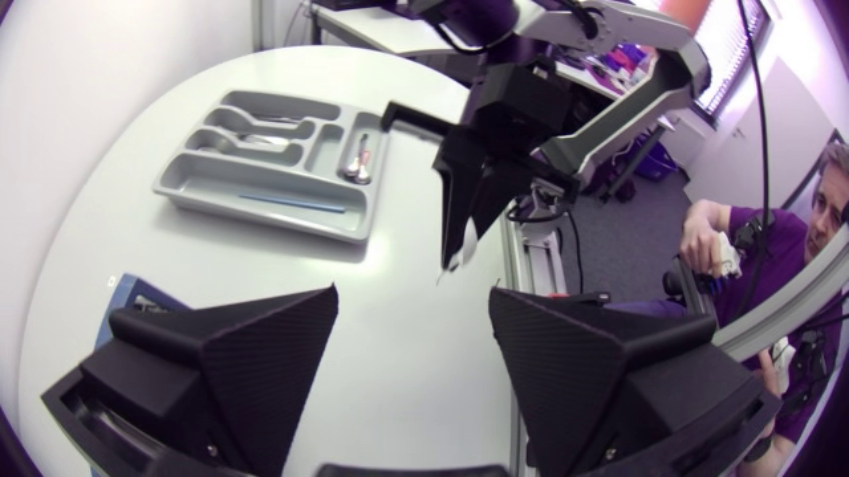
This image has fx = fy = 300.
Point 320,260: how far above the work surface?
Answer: It's 0.0 cm up.
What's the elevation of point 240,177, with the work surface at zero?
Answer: It's 2.2 cm up.
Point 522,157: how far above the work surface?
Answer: Its height is 24.8 cm.
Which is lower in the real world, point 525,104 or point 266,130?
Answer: It's point 266,130.
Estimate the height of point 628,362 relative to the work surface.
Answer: Its height is 33.4 cm.
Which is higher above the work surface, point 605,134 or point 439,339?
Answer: Point 605,134 is higher.
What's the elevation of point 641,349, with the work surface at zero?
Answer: It's 33.6 cm up.
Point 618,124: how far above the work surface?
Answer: It's 24.3 cm up.
